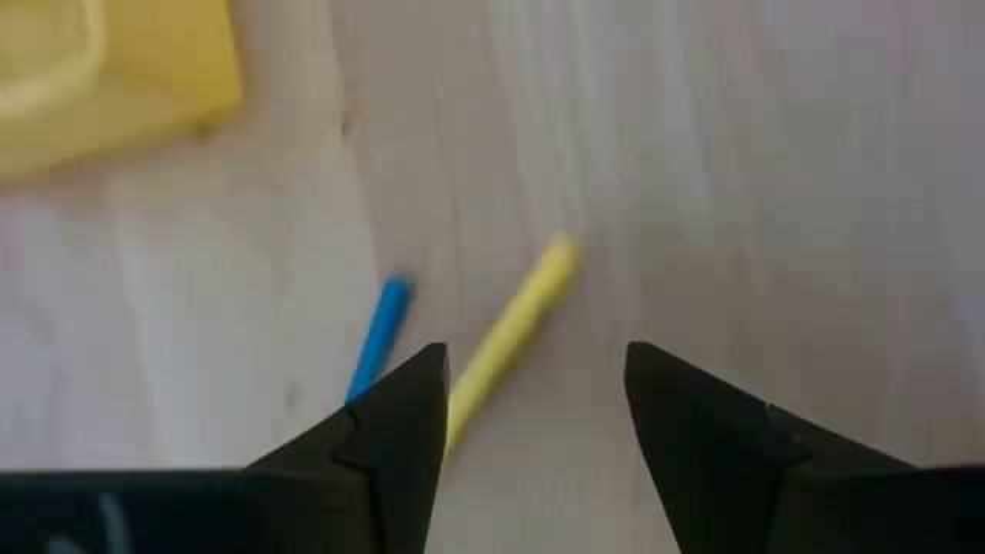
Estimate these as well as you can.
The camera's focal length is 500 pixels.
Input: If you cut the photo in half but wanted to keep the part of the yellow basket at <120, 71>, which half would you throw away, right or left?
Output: right
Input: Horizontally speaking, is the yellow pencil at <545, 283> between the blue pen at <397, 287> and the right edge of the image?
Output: yes
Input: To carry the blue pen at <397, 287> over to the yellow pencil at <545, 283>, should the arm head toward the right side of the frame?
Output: yes
